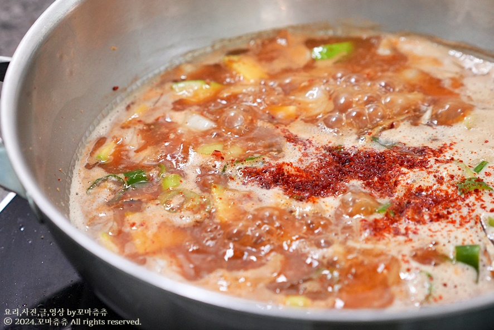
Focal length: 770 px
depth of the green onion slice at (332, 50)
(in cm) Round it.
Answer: 40 cm
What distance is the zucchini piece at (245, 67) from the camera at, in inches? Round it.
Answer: 15 in
